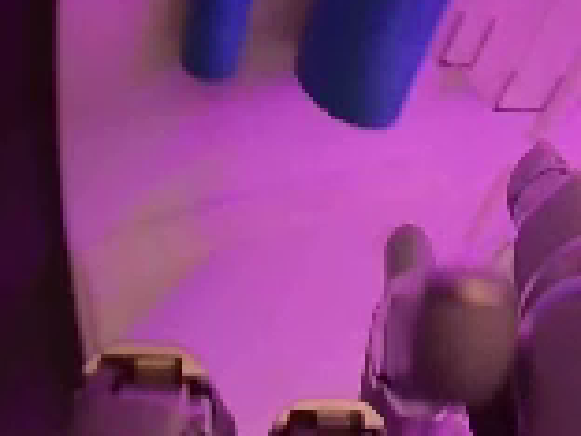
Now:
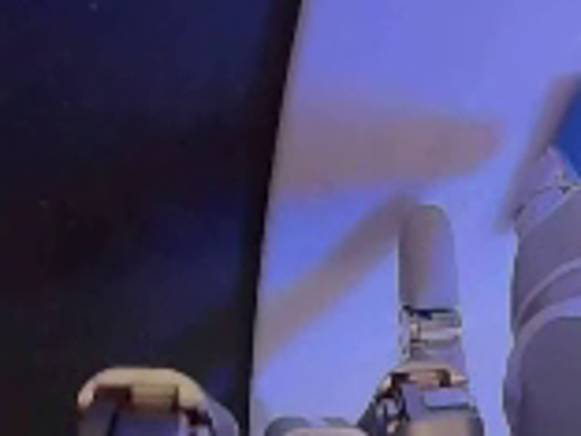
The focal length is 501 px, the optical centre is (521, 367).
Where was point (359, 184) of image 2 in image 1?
out of view
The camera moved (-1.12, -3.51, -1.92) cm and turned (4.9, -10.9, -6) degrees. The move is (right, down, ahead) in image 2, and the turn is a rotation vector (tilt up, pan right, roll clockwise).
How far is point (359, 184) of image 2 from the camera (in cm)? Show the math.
Same point in image 1: out of view, so can't triangulate
Depth ≈ 11.3 cm
